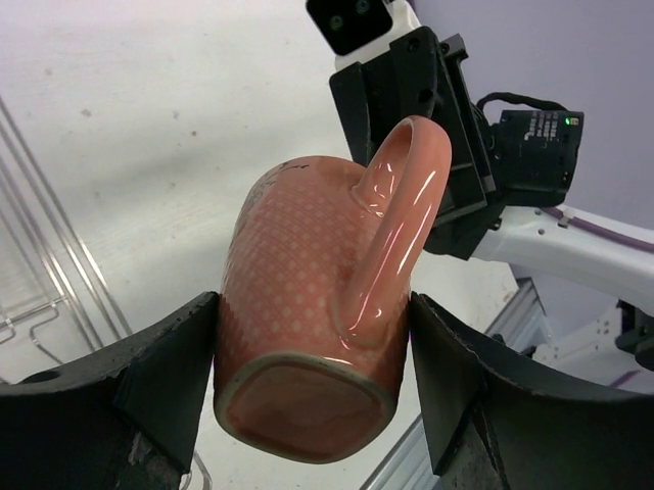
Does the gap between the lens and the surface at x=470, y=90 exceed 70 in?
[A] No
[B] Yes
A
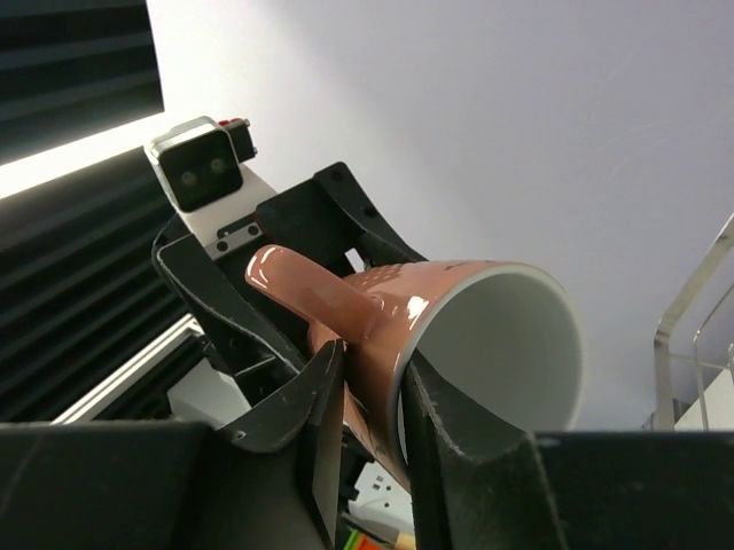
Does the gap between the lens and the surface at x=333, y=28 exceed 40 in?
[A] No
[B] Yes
A
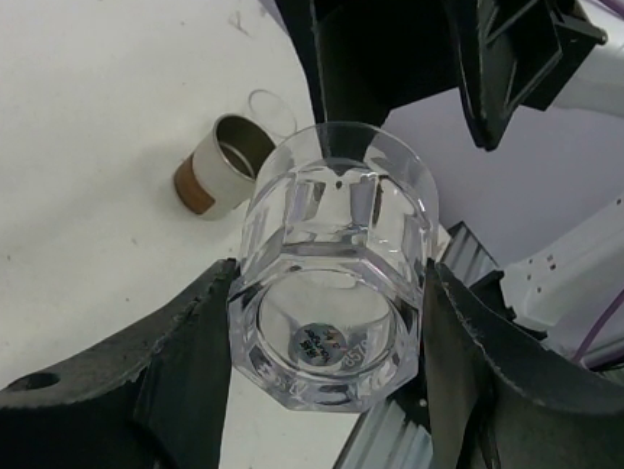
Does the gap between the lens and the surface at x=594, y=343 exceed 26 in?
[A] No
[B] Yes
B
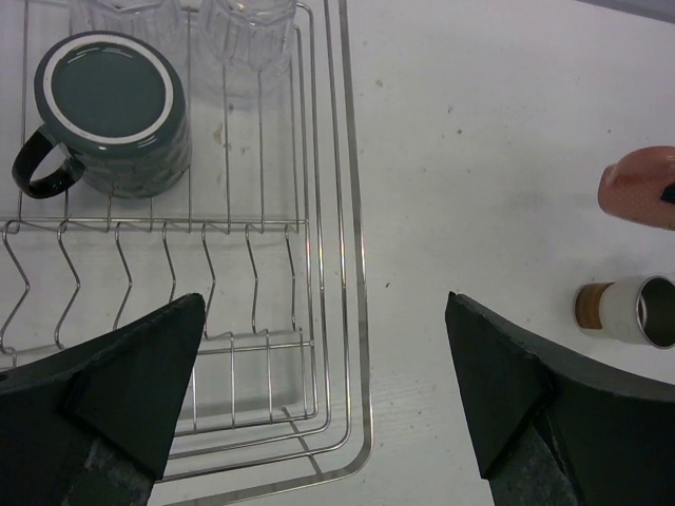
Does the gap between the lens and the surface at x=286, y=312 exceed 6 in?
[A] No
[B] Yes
B
